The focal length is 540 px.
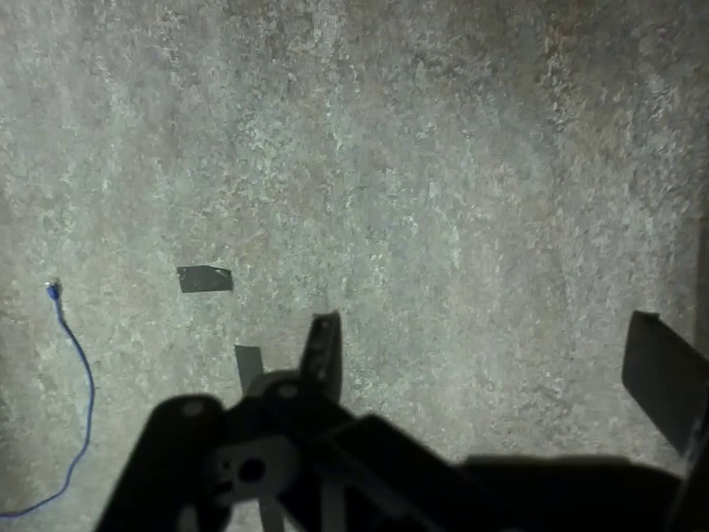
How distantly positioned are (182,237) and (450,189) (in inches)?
18.29

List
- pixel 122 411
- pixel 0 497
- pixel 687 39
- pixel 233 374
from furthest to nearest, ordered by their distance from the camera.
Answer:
pixel 0 497 > pixel 122 411 > pixel 233 374 > pixel 687 39

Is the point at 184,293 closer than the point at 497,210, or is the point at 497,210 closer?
the point at 497,210

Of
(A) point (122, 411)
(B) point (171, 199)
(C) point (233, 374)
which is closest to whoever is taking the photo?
(B) point (171, 199)

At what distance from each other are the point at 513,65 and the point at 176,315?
2.322ft

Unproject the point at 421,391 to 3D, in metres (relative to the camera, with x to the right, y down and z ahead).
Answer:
(0.119, 0.223, 0.959)

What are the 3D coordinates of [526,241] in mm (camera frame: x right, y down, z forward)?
(272, -38, 846)

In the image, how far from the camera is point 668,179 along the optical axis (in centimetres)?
78.2

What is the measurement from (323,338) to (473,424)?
887 millimetres

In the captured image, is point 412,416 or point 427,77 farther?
point 412,416

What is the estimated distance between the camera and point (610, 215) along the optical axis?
812 millimetres

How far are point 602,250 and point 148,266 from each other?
76.5cm

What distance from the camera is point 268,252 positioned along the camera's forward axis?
93.0 cm

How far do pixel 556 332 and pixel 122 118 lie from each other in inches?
31.17

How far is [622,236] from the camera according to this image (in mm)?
818

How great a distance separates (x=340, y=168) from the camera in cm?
86.5

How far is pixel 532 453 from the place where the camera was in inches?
37.63

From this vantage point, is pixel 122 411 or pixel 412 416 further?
pixel 122 411

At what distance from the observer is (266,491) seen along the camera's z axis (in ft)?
0.38

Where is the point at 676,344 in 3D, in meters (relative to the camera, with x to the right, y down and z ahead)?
(0.081, 0.020, 0.133)

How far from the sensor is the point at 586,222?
2.693 ft

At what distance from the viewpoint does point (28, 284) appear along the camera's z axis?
103.0cm

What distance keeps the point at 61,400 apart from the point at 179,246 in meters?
0.44
